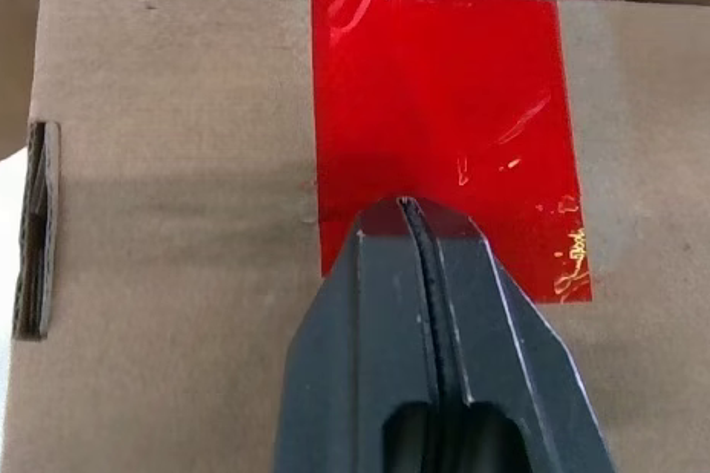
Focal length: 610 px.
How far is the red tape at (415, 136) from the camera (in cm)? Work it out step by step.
Physical size ≈ 5.1 cm
Endpoints: (316, 141), (572, 130)
Apparent size = √((572 - 316)² + (141 - 130)²) = 256 px
Distance = focal length × physical size / apparent size = 610 × 5.1 / 256 = 12.2 cm
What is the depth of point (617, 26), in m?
0.128
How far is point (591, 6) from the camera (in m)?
0.128
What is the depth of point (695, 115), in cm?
12.5
